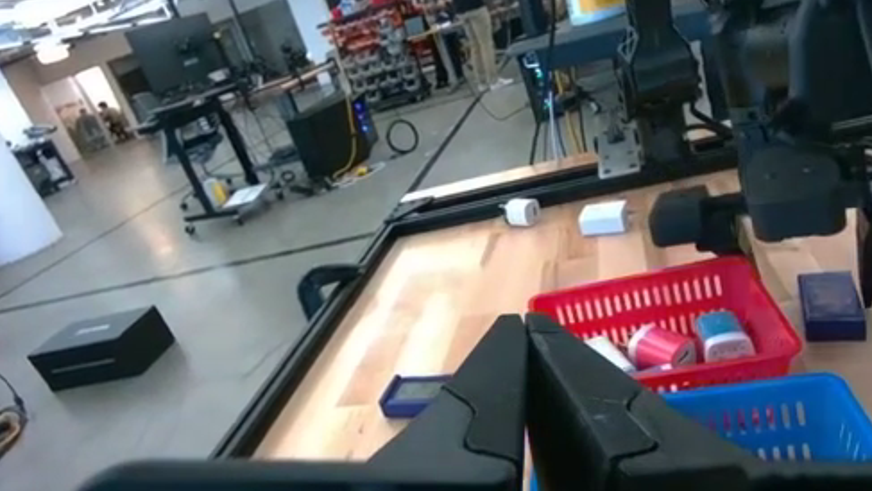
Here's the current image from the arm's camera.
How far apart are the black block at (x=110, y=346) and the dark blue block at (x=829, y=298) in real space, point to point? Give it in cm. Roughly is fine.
286 centimetres
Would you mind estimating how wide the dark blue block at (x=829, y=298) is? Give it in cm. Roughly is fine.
4 centimetres
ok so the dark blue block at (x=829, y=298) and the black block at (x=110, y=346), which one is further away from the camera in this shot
The black block
